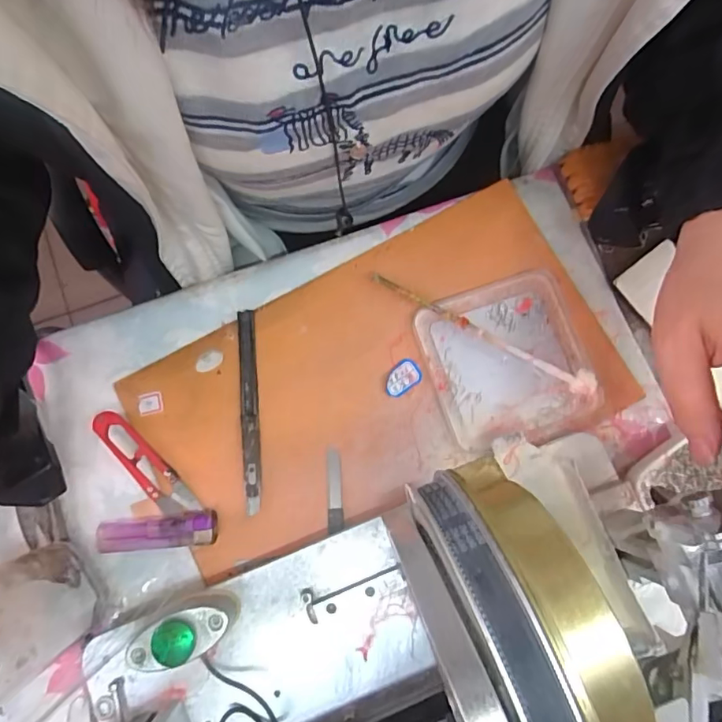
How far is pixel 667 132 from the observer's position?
0.924ft

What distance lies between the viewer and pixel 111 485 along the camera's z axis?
0.337 meters

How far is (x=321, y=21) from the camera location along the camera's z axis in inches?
9.06

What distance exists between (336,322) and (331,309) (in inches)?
0.42

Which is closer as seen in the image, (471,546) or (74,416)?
(471,546)

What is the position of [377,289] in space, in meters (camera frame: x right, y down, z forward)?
(0.012, -0.051, 0.356)

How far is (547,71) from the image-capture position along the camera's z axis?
0.297 meters

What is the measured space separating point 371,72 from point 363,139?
0.116ft

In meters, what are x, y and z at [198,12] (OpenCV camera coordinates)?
(-0.065, -0.140, 0.201)

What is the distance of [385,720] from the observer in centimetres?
29.5

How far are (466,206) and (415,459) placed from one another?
0.622ft

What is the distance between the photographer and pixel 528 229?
36.9 cm

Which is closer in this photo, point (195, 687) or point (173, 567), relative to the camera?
point (195, 687)

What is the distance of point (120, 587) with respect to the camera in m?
0.326

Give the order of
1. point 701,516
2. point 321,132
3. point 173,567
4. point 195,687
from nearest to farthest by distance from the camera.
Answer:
point 701,516 → point 321,132 → point 195,687 → point 173,567

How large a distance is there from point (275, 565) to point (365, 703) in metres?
0.096

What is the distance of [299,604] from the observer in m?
0.306

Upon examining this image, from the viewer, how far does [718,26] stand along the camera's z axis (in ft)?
0.872

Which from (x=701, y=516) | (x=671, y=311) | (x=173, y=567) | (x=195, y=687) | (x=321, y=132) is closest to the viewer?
(x=701, y=516)

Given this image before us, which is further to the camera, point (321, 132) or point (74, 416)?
point (74, 416)

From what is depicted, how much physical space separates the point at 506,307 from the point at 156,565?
0.296m

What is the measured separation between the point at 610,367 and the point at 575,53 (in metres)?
0.199

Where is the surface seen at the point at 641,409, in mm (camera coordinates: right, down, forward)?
(199, 34, 356)
